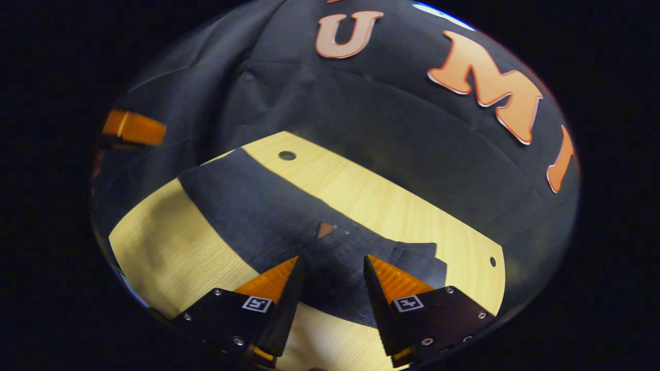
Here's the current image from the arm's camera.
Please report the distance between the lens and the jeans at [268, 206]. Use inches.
approximately 12.4 inches

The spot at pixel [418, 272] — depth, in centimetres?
approximately 22.2 centimetres

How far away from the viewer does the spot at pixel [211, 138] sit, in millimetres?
approximately 641 millimetres

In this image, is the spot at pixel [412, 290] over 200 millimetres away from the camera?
no

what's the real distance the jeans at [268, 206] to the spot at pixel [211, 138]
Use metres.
approximately 0.669 metres

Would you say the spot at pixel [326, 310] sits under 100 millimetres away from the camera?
no

